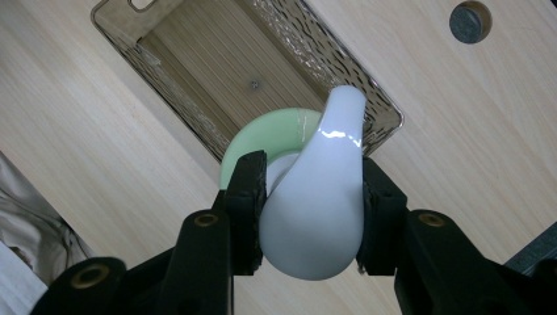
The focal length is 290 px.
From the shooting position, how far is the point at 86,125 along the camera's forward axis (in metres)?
0.33

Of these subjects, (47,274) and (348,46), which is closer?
(348,46)

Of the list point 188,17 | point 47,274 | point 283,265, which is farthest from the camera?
point 47,274

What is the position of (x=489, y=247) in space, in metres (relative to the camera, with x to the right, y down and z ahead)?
(0.254, 0.109, 0.340)

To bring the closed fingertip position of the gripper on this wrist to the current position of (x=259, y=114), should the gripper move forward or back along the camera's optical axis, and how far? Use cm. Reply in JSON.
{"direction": "forward", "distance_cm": 22.0}

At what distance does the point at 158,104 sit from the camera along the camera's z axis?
1.087 feet

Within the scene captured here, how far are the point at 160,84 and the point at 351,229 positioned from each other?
273 mm

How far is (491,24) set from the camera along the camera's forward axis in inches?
12.98

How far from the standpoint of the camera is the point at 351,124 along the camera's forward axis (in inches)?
3.99

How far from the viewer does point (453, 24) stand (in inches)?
13.00

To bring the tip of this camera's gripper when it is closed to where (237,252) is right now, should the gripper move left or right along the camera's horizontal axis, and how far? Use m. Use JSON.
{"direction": "left", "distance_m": 0.020}

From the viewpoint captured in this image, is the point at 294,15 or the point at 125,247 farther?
the point at 125,247

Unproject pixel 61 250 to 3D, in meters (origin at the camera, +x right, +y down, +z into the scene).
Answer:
(-0.295, 0.127, 0.386)

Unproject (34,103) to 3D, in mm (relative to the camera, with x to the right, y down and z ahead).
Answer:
(-284, -63, 330)

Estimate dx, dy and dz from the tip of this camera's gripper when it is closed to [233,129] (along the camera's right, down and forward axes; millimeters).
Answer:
(-61, -39, 221)

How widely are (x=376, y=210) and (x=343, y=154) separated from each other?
2.2 centimetres

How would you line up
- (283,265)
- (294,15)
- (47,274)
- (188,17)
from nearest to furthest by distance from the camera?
(283,265) → (294,15) → (188,17) → (47,274)

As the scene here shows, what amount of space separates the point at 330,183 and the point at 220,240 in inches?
1.55

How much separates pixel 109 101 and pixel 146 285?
0.33 m

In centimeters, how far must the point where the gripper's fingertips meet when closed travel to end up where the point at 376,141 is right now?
18.1

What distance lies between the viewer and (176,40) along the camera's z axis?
0.33 m

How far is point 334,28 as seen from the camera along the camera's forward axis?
1.077 ft

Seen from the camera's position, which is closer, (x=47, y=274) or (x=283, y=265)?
(x=283, y=265)

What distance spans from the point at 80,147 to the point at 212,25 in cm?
21.0

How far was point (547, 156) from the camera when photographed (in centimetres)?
33.6

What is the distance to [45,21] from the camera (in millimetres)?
329

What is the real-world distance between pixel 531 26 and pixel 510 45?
0.03m
